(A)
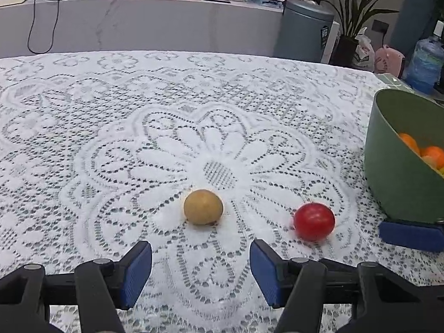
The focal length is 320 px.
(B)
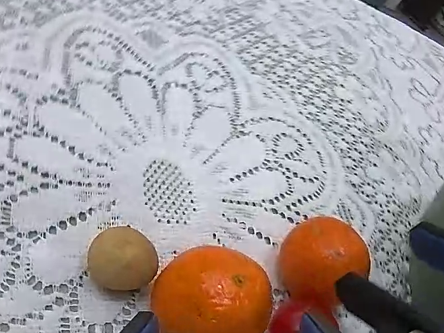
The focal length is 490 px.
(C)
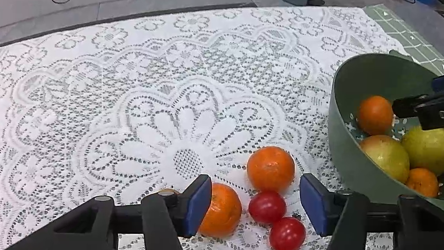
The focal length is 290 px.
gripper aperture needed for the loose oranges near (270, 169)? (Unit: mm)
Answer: 43 millimeters
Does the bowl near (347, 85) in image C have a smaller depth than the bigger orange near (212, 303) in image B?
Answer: No
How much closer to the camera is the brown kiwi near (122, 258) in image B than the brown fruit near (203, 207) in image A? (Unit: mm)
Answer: 38 millimeters
